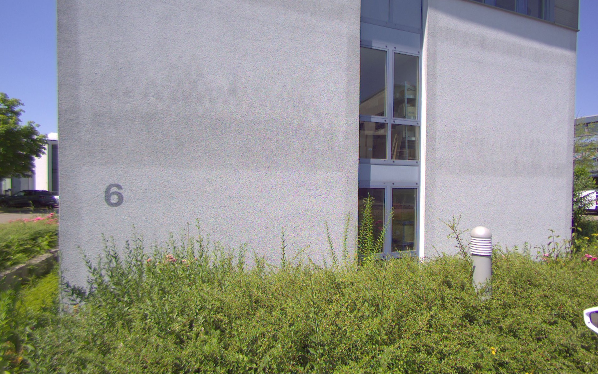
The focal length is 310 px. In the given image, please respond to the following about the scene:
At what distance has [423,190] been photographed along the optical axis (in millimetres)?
7752

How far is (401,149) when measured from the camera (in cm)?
798

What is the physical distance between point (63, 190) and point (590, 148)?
44976mm

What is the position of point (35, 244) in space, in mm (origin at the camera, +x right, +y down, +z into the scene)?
(-7335, 1453, 8465)

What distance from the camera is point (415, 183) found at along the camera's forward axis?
25.8 ft

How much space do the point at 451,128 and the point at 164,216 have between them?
7.10 m

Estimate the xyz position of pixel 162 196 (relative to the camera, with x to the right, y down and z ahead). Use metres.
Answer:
(-2.58, 0.13, 5.70)

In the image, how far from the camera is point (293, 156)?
21.3 feet

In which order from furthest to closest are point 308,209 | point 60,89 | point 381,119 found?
point 381,119 → point 308,209 → point 60,89

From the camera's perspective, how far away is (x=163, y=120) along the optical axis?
5.62 metres

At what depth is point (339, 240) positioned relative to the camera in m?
6.93

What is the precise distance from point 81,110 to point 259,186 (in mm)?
3295

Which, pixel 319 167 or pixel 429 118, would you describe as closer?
pixel 319 167

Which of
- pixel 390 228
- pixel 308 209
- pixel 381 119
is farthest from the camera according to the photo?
pixel 390 228

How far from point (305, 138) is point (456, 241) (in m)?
4.95

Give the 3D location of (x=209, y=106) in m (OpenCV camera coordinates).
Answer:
(-1.78, -1.53, 5.93)

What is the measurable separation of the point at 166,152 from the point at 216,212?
55.7 inches

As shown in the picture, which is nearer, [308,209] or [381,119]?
[308,209]

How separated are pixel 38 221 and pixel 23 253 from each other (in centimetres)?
186

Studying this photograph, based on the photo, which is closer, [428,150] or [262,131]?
[262,131]

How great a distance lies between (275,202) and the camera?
6.42 meters

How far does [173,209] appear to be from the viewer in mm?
5748

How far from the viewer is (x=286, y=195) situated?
650cm
